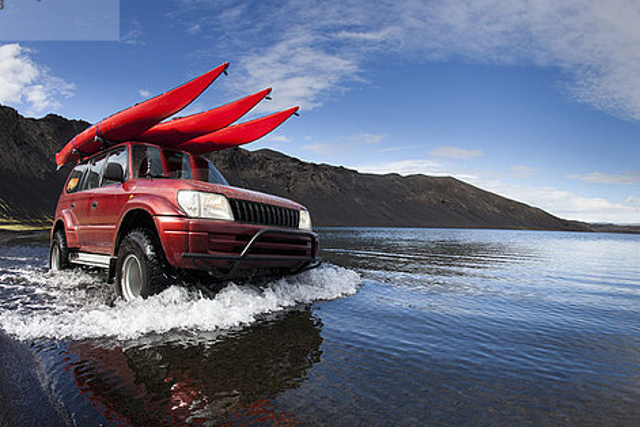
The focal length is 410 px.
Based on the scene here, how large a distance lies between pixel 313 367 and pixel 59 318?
10.2 feet

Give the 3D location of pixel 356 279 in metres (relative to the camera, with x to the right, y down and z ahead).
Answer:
(0.78, 1.39, 8.63)

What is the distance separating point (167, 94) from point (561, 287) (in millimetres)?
9216

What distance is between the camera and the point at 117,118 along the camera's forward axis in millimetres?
6786

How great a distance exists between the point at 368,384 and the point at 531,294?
251 inches

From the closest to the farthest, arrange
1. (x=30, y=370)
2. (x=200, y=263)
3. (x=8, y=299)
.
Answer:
(x=30, y=370) → (x=200, y=263) → (x=8, y=299)

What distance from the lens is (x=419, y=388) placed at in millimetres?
2889

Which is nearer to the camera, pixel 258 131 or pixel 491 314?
pixel 491 314

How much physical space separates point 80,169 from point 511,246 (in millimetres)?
30907

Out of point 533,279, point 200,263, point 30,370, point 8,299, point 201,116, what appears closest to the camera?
point 30,370

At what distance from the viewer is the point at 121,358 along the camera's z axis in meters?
3.37

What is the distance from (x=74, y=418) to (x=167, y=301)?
2.40m

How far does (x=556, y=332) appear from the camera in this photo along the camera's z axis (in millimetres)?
4912

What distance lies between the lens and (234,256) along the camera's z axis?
463cm

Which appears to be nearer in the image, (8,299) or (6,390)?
(6,390)

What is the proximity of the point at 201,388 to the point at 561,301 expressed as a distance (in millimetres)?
6970

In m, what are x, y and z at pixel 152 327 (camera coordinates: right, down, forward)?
(-1.75, 1.19, 4.28)

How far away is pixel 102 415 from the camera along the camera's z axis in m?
2.35

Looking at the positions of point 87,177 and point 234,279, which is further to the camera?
point 87,177

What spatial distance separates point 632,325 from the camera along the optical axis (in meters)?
5.53

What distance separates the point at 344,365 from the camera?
132 inches

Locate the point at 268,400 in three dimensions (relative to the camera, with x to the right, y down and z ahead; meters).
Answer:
(-0.33, 1.19, 2.61)

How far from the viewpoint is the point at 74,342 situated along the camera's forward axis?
3.81 metres
